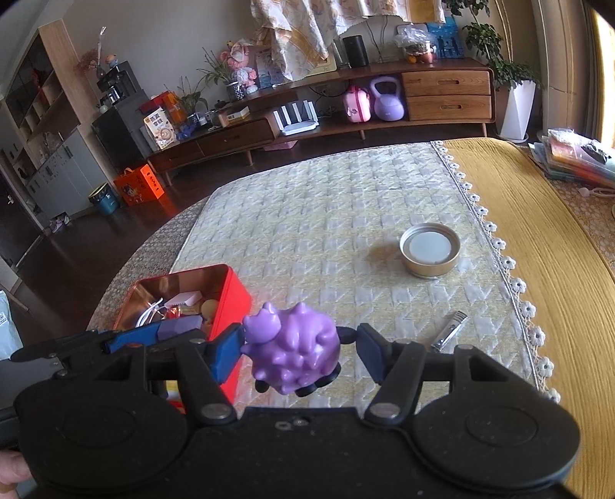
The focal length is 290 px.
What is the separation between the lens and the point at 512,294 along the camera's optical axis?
0.256 metres

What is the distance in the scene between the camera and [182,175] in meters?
2.260

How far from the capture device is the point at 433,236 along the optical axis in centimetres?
32.8

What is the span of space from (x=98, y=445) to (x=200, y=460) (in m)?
0.022

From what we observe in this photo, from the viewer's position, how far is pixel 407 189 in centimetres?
43.9

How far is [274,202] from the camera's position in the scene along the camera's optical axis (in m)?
0.532

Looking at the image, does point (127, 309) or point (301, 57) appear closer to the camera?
point (127, 309)

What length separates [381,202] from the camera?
43.7 centimetres

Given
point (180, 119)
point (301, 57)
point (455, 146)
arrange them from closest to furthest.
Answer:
1. point (455, 146)
2. point (301, 57)
3. point (180, 119)

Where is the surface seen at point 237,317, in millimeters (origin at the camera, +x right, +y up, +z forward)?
(-76, -66, 329)

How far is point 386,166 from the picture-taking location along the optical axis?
505mm

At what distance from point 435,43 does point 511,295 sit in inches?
64.26

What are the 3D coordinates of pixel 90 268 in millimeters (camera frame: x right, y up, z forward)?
(-1649, -54, 1788)

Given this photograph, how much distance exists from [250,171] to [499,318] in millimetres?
1819

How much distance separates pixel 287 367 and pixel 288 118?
74.26 inches

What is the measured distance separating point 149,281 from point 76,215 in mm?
3902

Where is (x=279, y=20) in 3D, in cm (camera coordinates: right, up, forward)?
(-13.0, 139.9, 121.3)

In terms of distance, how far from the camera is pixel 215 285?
0.377 meters

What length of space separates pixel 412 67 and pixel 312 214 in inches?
52.46

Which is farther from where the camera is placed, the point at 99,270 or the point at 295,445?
the point at 99,270

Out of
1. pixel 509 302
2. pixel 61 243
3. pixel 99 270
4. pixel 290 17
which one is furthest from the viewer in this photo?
pixel 61 243

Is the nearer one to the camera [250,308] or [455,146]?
[250,308]

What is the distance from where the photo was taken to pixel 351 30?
129.6cm
